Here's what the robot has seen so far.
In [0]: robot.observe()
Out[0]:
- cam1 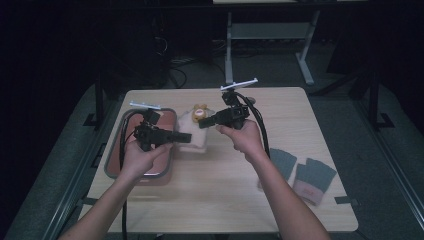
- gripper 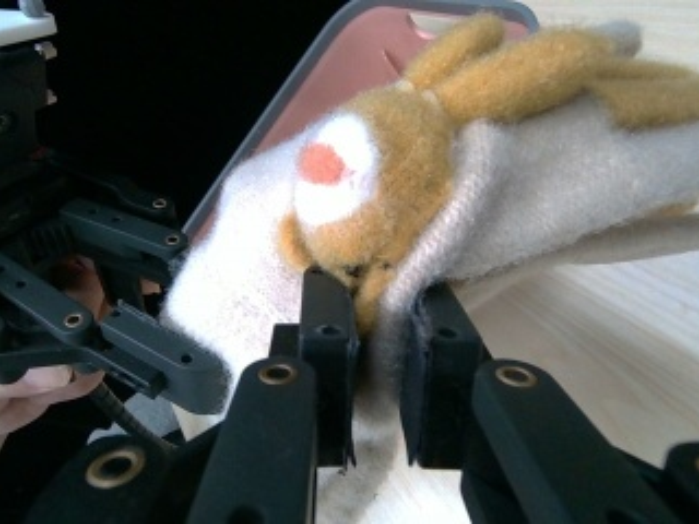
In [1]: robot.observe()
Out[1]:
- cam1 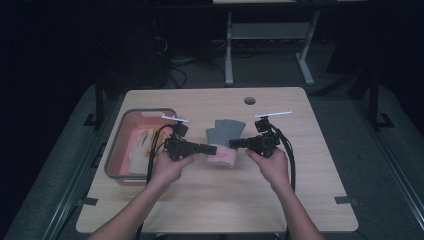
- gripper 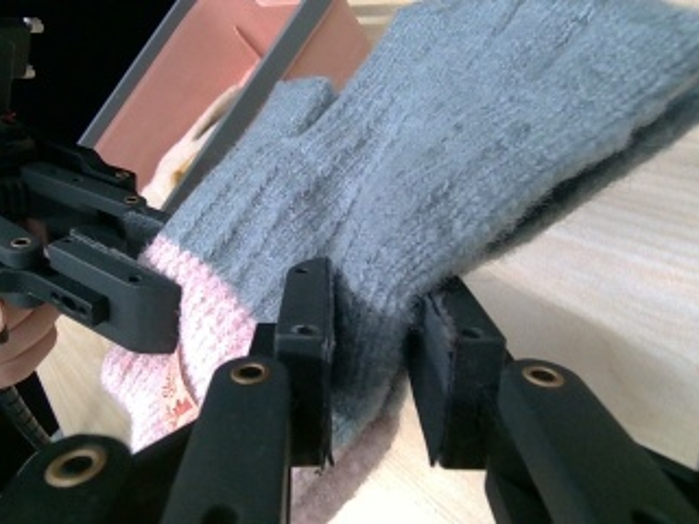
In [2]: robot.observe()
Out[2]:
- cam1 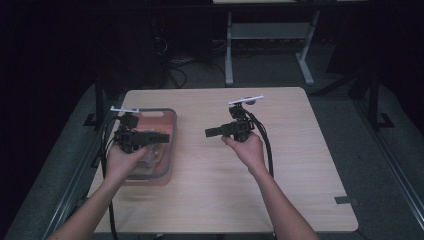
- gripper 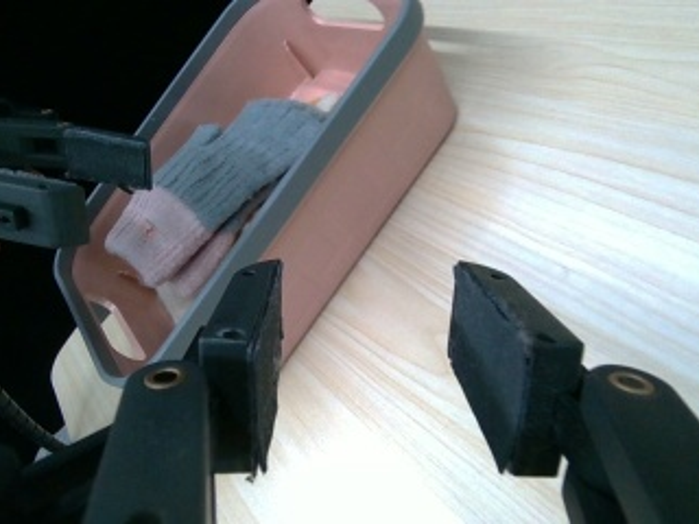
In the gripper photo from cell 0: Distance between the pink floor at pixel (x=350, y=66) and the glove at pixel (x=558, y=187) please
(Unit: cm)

33.6

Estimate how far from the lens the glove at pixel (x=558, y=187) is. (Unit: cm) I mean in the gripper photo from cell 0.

9.6

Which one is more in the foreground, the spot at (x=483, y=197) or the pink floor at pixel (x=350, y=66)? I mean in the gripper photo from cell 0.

spot at (x=483, y=197)

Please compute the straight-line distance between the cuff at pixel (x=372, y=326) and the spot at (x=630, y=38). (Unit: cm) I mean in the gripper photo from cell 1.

6.6

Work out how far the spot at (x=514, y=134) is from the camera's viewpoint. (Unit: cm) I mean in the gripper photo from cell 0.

9.5

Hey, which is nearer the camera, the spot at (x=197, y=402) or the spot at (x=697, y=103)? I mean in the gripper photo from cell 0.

spot at (x=697, y=103)

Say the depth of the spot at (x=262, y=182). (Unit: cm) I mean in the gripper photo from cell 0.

13.4

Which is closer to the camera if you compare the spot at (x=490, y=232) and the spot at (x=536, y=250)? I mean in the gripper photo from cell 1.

spot at (x=490, y=232)

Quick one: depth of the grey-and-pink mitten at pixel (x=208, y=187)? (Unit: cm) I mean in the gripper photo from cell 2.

29.9

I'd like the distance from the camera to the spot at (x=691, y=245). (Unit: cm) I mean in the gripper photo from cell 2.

20.9

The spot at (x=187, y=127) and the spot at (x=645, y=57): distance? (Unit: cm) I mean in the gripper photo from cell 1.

41.9

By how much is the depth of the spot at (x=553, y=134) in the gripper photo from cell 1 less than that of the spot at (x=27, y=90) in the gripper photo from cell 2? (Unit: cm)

39.3

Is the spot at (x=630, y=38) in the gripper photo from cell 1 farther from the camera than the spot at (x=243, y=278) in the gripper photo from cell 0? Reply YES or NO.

NO

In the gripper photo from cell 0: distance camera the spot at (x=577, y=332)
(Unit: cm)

26.4

